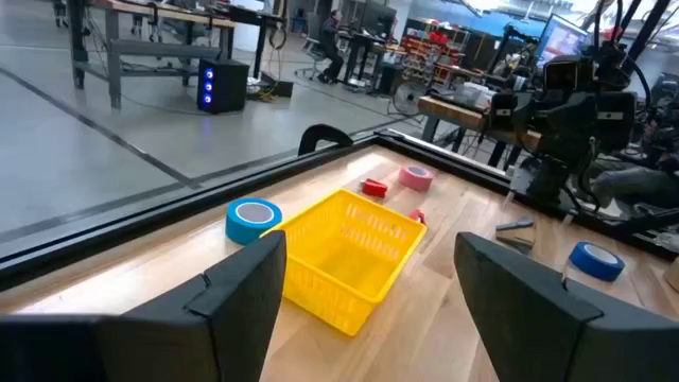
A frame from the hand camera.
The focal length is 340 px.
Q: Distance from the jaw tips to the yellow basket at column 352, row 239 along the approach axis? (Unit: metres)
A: ~0.268 m
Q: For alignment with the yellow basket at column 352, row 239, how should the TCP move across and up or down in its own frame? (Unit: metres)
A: right: 0.001 m; down: 0.133 m
